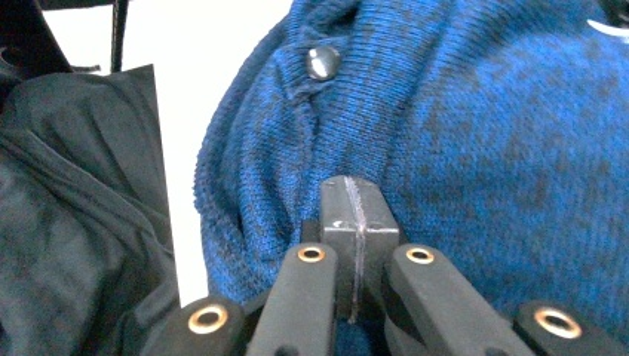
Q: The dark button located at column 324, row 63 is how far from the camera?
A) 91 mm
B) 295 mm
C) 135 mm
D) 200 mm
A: C) 135 mm
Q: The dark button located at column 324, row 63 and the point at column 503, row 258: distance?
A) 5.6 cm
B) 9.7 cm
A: B) 9.7 cm
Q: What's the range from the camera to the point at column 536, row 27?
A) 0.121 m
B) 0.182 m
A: A) 0.121 m
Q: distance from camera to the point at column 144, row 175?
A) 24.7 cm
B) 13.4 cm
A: A) 24.7 cm
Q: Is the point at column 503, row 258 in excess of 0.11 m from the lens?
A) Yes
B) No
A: B) No
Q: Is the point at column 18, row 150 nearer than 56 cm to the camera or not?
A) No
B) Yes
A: B) Yes
